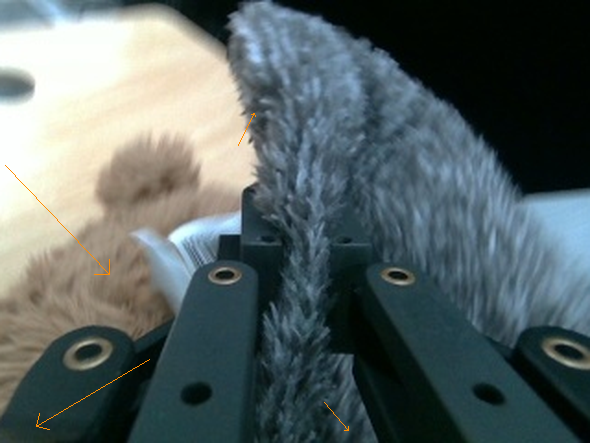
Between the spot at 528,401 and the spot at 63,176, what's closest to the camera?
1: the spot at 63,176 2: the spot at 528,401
2
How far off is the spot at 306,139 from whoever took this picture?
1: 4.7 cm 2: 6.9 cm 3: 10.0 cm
3
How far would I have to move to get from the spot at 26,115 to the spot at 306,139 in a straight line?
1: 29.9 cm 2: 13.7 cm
1
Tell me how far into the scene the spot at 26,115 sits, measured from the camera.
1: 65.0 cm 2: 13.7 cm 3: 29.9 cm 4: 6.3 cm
3
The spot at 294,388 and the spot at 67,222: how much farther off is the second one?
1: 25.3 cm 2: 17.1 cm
2
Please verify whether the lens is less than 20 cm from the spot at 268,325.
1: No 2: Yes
2
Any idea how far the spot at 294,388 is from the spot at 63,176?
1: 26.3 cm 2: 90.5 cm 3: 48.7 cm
1
